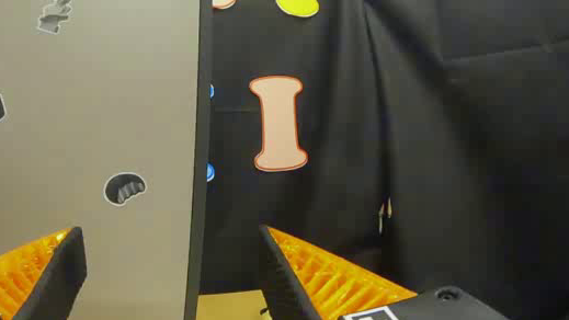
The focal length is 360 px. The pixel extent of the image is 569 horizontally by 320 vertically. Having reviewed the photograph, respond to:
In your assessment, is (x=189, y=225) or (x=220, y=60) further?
(x=220, y=60)

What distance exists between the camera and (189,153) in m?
0.393

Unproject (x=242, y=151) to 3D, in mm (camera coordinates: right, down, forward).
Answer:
(-131, -29, 1104)

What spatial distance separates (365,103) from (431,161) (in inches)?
11.35

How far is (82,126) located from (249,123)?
77.5cm

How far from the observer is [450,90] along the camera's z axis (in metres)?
0.903

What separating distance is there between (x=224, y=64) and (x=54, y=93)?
79.4cm

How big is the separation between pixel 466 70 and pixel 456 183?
339mm

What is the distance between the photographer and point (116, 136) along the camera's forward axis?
358 mm

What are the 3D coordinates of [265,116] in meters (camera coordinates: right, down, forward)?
(-0.058, -0.154, 1.096)

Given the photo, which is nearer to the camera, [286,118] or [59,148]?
[59,148]

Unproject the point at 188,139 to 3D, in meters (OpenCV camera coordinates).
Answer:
(-0.110, -0.026, 0.391)

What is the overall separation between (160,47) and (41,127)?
0.582ft

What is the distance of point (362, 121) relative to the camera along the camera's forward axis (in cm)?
105.0

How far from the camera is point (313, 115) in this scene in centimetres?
114.7

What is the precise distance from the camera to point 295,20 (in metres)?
1.108

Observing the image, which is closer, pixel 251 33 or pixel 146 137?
pixel 146 137

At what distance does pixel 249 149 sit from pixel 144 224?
736 mm

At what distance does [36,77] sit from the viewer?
0.307m

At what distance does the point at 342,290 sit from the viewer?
0.111 metres

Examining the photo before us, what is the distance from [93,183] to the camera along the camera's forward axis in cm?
35.4
